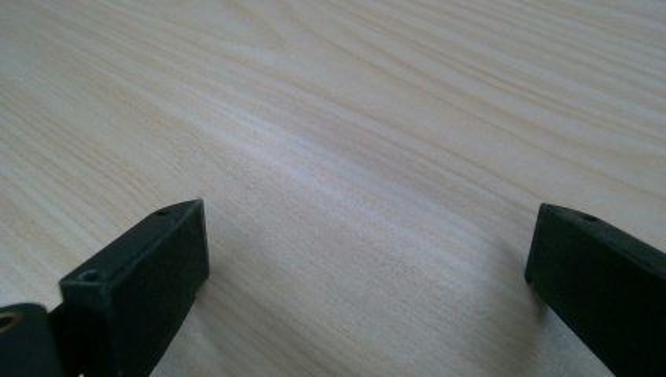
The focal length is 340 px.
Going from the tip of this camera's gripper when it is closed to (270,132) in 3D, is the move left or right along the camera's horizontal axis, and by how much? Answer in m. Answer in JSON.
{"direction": "left", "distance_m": 0.031}

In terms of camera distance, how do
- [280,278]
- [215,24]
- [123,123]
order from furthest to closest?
[215,24], [123,123], [280,278]

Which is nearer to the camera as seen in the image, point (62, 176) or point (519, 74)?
point (62, 176)

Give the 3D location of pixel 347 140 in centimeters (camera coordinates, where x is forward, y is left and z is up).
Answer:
(12.0, -0.5, 1.7)

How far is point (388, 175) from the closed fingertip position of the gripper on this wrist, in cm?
1.5

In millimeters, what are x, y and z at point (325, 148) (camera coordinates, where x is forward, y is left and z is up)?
(118, 2, 14)

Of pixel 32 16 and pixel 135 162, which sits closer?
pixel 135 162

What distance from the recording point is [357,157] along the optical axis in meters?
0.116

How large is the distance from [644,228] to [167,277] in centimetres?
13.4

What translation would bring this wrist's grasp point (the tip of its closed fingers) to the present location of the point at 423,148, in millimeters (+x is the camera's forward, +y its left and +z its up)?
(6, -23, 20)

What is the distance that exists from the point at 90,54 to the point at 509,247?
17.3cm

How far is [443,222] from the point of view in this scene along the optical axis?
10.6 cm

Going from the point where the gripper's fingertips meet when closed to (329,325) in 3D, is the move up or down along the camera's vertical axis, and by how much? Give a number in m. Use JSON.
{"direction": "down", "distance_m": 0.031}

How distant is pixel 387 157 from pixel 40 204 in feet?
0.371

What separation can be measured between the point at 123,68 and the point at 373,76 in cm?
10.0

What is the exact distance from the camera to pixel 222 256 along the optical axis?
10.1 centimetres

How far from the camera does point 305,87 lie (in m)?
0.131

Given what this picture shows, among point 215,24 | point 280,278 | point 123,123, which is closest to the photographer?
point 280,278

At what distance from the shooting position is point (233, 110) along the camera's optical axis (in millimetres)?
125

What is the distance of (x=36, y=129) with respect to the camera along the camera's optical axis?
0.121 metres

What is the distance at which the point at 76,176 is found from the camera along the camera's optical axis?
113 mm

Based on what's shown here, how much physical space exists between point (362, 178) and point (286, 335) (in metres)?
0.053

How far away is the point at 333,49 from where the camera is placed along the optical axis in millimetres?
141

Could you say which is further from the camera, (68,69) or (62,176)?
(68,69)

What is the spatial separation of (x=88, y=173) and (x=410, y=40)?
13.1cm

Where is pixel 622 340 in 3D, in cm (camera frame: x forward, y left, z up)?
(6.2, -5.3, -2.8)

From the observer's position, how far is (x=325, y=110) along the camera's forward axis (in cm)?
12.6
